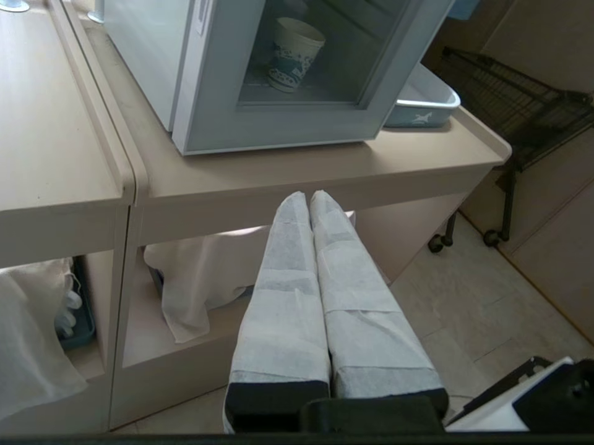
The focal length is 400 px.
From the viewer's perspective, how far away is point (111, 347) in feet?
2.367

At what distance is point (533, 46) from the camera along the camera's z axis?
2064 mm

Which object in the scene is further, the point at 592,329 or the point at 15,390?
the point at 592,329

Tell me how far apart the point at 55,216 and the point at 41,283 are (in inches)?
12.59

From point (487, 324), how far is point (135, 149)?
193.4 cm

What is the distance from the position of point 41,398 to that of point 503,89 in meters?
2.218

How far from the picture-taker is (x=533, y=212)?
2235 millimetres

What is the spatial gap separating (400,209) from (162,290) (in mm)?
706

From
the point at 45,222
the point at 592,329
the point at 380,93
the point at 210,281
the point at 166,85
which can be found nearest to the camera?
the point at 45,222

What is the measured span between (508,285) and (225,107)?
2149mm

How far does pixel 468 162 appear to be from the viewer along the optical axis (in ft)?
2.898

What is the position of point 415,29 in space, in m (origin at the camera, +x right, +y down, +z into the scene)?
(0.170, -0.277, 0.593)

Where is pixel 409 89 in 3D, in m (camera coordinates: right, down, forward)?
(0.287, -0.341, 1.057)

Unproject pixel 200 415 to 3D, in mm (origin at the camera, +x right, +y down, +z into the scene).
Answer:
(-290, 579, 1183)

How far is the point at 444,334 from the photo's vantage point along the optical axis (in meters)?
1.822

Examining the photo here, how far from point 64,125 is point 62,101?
0.059m

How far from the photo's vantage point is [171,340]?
2.904 feet

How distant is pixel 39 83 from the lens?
1.810 feet

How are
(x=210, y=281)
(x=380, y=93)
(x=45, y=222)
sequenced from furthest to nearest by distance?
(x=210, y=281), (x=380, y=93), (x=45, y=222)

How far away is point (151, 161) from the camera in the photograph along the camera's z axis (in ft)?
1.705

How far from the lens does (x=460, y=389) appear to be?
1.668 m

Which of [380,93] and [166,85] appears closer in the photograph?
[166,85]

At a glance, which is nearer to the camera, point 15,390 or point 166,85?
point 166,85
